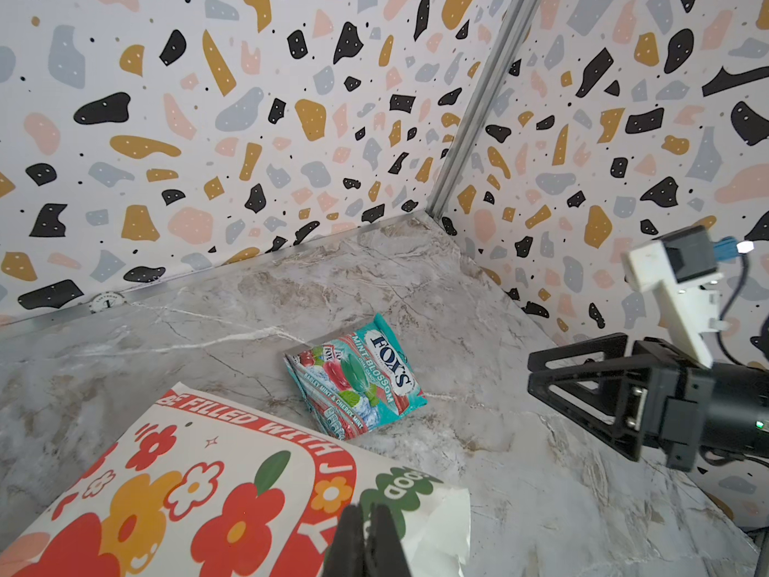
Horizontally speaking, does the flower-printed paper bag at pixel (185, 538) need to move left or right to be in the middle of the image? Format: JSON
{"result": "right"}
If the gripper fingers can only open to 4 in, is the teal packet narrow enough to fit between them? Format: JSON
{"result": false}
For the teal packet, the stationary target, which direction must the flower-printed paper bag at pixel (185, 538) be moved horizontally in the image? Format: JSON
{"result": "right"}
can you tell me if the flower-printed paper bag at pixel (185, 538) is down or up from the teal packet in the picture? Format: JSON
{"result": "down"}
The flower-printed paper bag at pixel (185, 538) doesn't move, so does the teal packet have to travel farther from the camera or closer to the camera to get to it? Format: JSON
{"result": "closer"}
